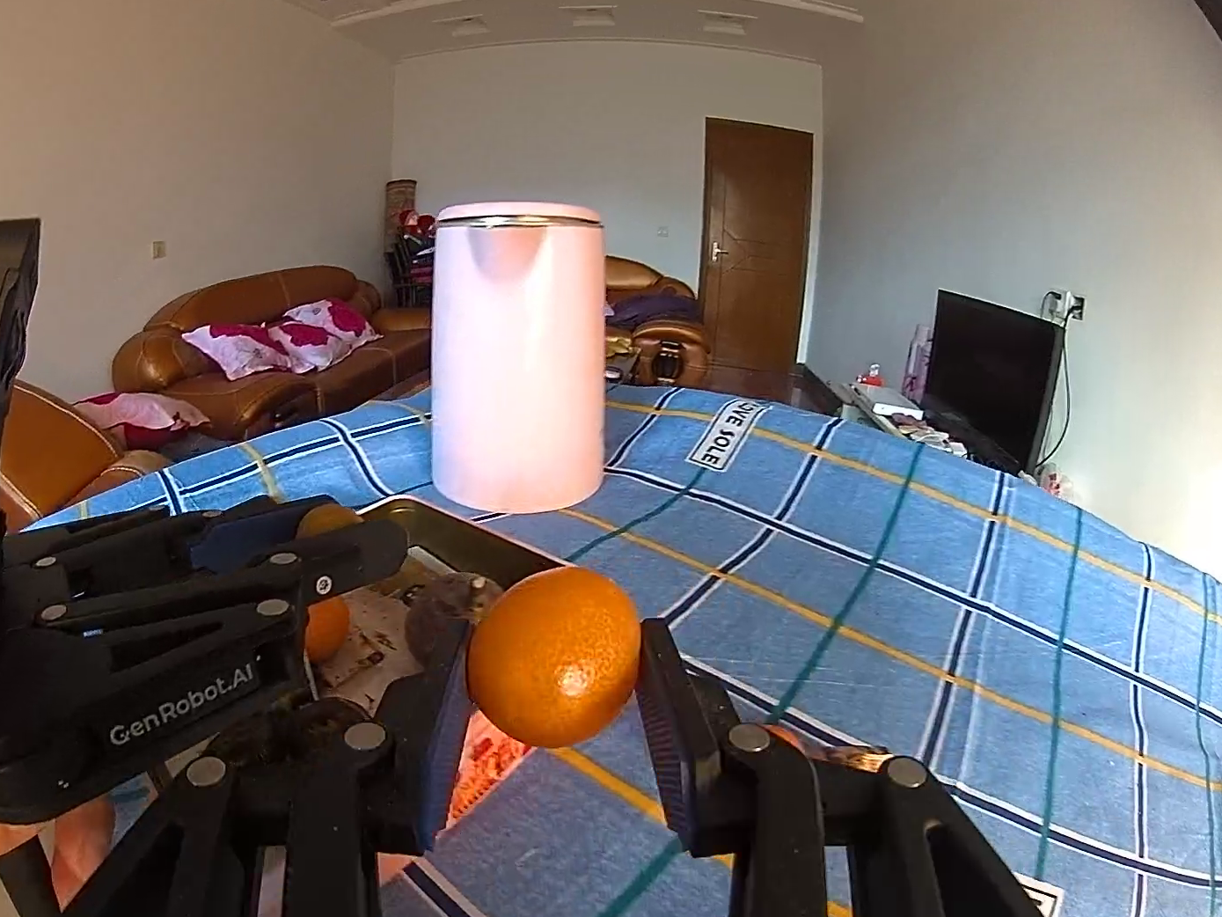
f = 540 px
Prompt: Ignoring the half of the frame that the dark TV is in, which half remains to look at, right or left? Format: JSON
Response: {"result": "left"}

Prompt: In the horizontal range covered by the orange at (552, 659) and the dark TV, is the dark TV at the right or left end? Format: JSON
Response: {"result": "right"}

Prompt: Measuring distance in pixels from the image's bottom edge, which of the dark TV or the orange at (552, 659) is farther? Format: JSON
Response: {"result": "the dark TV"}

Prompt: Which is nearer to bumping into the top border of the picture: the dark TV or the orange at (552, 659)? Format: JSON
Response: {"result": "the dark TV"}

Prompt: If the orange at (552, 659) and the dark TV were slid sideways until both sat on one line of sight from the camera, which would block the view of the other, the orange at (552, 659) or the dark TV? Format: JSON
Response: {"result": "the orange"}

